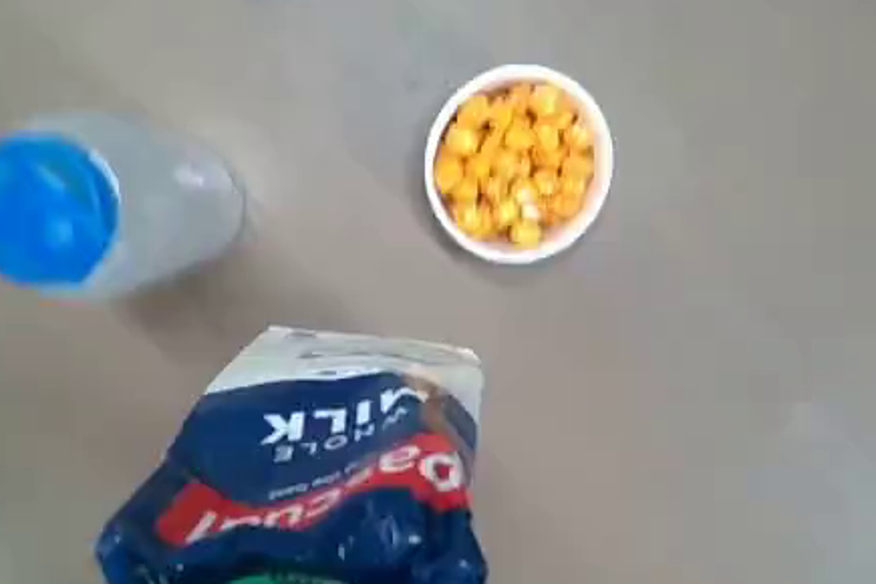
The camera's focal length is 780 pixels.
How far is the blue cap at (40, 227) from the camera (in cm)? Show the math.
Actual size ~ 6.1 cm
Opposite edges: (40, 135), (40, 282)
Apparent size = 282 - 135 = 147 px
Distance = focal length * actual size / apparent size = 780 * 6.1 / 147 = 32.4 cm
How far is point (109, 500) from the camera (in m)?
0.610
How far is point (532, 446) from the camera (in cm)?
59.0
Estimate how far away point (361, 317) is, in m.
0.571
